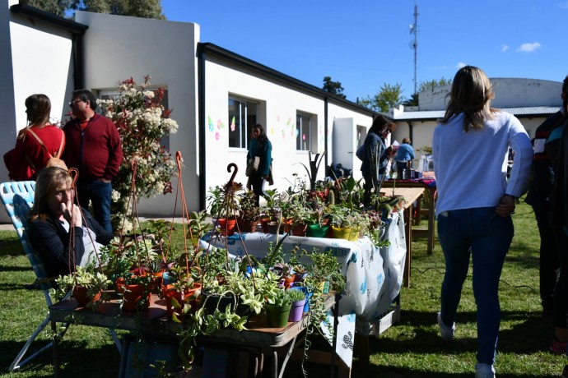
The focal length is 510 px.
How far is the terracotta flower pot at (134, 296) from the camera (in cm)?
187.6
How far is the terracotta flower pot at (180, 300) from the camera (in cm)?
180.0
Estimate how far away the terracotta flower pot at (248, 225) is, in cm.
304.1
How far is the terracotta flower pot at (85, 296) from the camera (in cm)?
194.3
